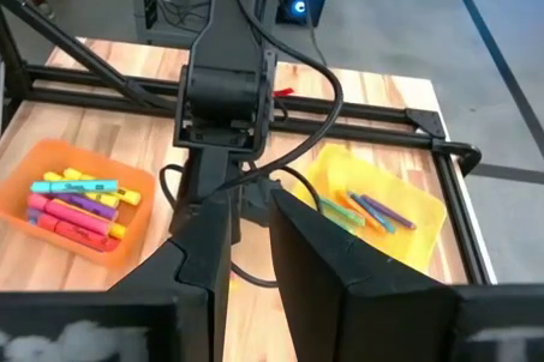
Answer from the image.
Estimate the actual length of the orange bin seen at (54, 156).
around 7.8 in

How wide is the orange bin seen at (54, 156), so I know how far to open the claw?
around 5.4 in

Looking at this photo, what's the depth of the yellow marker seen at (126, 194)?
around 22.1 in

distance from camera to the yellow bin seen at (339, 172)?
around 25.0 in

Tell me the distance from the camera to the purple marker seen at (380, 206).
around 23.4 in

